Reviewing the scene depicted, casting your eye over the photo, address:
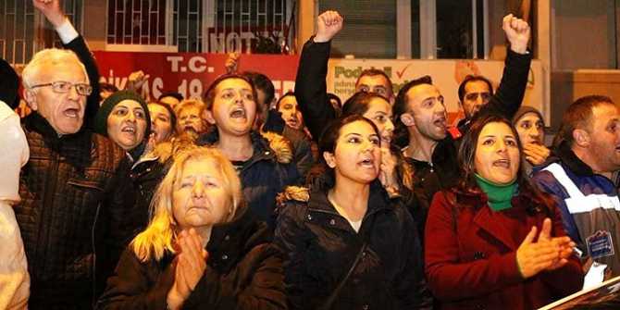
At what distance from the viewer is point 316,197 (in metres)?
3.71

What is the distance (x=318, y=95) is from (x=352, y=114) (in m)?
0.29

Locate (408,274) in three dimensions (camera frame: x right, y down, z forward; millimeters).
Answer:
(466, 564, 3660)

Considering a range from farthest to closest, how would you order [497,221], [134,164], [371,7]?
[371,7] > [134,164] > [497,221]

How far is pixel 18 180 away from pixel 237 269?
0.95 meters

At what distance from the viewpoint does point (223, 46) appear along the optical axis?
36.2ft

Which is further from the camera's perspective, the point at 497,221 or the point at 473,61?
the point at 473,61

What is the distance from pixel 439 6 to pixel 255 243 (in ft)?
29.5

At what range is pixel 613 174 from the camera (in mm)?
4680

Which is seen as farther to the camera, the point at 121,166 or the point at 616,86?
the point at 616,86

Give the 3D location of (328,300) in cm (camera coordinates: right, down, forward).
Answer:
(8, 66, 351)

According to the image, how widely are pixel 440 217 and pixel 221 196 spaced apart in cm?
106

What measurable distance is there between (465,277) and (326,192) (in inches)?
33.7

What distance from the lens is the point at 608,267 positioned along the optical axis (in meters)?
3.90

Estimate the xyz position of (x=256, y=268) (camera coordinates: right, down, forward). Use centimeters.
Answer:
(-21, 46, 310)

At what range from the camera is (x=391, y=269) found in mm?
3592

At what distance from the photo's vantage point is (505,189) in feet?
12.2

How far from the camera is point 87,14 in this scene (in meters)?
10.8

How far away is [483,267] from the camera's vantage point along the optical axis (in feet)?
10.9

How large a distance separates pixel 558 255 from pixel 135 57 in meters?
5.99

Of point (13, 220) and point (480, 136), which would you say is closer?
point (13, 220)

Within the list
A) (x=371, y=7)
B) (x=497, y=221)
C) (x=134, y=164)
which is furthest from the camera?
(x=371, y=7)

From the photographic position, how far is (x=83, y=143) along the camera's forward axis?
12.1 ft
